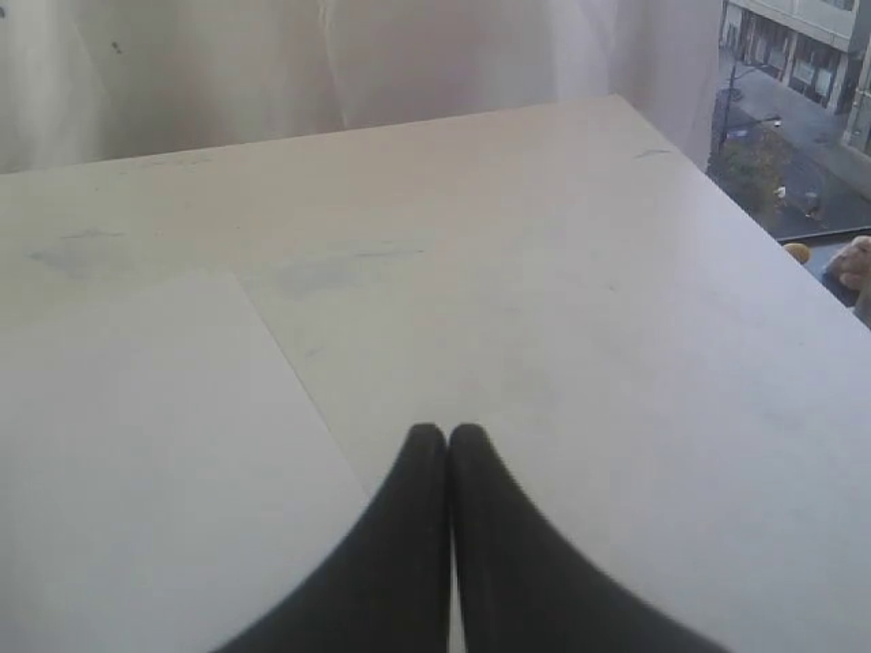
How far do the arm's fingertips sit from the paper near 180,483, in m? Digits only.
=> 0.258
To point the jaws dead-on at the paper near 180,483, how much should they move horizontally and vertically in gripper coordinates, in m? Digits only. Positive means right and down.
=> [-0.126, 0.131]
